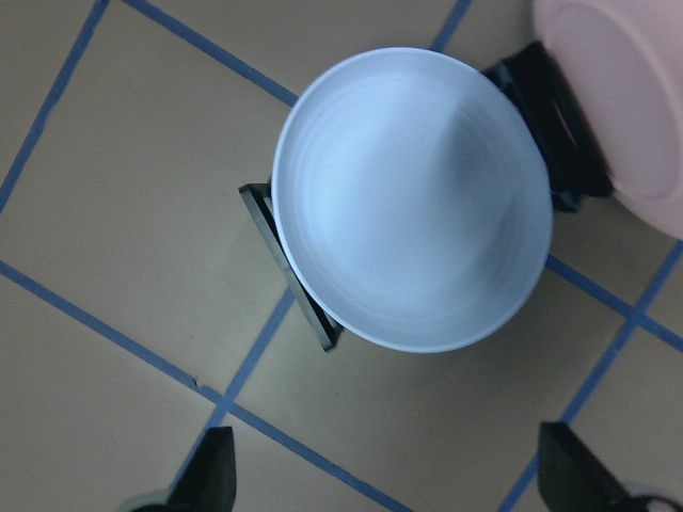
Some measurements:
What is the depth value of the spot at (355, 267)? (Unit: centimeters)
Estimated at 36.3 cm.
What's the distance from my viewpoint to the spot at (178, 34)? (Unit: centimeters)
I'd say 37.6 cm.
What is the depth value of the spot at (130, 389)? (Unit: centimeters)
Its depth is about 41.0 cm.
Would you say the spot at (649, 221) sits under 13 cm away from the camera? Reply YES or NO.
NO
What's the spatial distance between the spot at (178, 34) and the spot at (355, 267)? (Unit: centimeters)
Around 22.3 cm.
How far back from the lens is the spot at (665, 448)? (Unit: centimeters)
About 40.5 cm from the camera.
